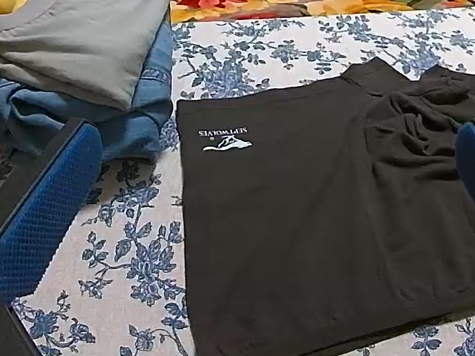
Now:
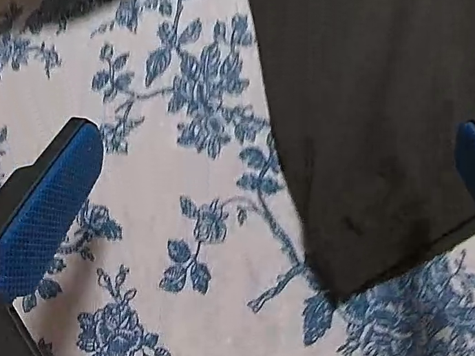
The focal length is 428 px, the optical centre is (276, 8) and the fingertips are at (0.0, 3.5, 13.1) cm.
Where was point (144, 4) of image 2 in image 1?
[117, 208]
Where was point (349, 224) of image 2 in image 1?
[219, 350]
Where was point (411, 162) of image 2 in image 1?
[263, 320]
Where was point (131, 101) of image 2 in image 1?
[105, 269]
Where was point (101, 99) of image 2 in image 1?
[87, 265]
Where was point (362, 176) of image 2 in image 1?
[230, 325]
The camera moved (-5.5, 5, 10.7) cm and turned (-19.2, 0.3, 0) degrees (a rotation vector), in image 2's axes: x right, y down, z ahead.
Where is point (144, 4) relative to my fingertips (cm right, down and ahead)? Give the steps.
In image 1: (117, 208)
Lens distortion: too large to triangulate
Estimated depth ≈ 19.8 cm
Right of the camera ≈ -6.3 cm
Down from the camera ≈ -0.2 cm
From the fingertips = (right, down, depth) - fingertips = (-6.3, -0.2, 19.8) - (0.0, 3.5, 13.1) = (-6.3, -3.7, 6.7) cm
Would closing now pinch that exact spot? no
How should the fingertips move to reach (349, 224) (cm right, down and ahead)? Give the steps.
In image 1: (219, 350)
Lens distortion: too large to triangulate
Estimated depth ≈ 12.5 cm
Right of the camera ≈ 2.4 cm
Down from the camera ≈ 7.0 cm
From the fingertips = (right, down, depth) - fingertips = (2.4, 7.0, 12.5) - (0.0, 3.5, 13.1) = (2.4, 3.5, -0.6) cm
Would closing now pinch that exact spot? no
